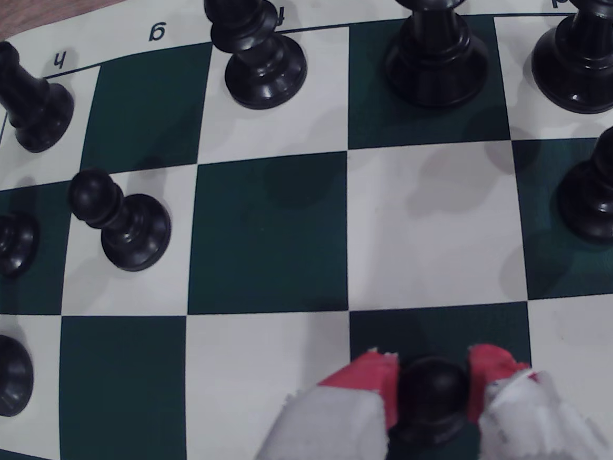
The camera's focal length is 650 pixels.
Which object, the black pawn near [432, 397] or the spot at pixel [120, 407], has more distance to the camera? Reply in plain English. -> Checking the black pawn near [432, 397] against the spot at pixel [120, 407], the farther from the camera turns out to be the spot at pixel [120, 407].
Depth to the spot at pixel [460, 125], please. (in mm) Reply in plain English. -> In camera coordinates, the spot at pixel [460, 125] has a depth of 143 mm.
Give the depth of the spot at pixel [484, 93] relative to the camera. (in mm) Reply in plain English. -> Seen from the camera, the spot at pixel [484, 93] lies at a depth of 144 mm.
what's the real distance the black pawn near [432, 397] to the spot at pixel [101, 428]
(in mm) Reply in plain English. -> The black pawn near [432, 397] and the spot at pixel [101, 428] are 80 mm apart.
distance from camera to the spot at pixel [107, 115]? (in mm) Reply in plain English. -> The depth of the spot at pixel [107, 115] is 167 mm.
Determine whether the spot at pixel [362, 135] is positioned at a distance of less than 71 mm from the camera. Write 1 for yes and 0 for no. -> 0
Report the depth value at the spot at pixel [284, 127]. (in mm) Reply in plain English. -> The spot at pixel [284, 127] sits 152 mm from the camera.
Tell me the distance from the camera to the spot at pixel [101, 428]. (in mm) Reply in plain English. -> The camera depth at the spot at pixel [101, 428] is 138 mm.
